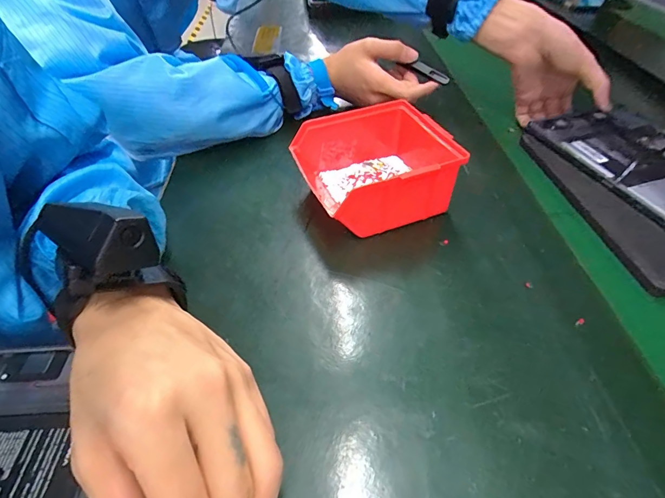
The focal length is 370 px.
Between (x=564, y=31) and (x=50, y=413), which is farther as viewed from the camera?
(x=564, y=31)

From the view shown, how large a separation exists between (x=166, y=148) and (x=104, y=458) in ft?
1.131

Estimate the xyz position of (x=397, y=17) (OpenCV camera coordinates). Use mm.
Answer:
(83, -297, 478)

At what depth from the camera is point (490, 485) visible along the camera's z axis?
214 millimetres

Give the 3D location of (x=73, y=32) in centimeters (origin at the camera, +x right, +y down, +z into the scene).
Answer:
(-24.6, -20.6, 35.3)

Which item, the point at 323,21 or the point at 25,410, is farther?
the point at 323,21

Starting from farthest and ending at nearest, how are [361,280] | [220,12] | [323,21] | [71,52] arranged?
[220,12] > [323,21] > [71,52] > [361,280]

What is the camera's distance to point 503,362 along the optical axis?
26.3cm

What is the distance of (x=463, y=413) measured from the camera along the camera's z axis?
24.1cm

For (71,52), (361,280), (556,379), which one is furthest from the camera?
(71,52)

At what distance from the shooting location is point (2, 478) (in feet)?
0.649

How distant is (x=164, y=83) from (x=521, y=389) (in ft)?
1.405

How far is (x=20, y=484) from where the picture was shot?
195mm

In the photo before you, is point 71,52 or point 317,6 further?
point 317,6

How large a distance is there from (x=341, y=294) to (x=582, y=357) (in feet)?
0.596

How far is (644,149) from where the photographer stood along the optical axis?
1.455 feet

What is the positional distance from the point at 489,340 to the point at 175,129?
0.379m

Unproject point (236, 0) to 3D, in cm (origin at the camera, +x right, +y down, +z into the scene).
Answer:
(-43.5, -112.9, 169.2)

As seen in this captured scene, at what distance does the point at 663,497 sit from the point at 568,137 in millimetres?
390

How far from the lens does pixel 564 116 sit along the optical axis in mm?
477

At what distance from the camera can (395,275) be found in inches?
12.49

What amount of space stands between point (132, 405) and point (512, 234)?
0.329 meters

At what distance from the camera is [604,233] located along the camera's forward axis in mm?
364
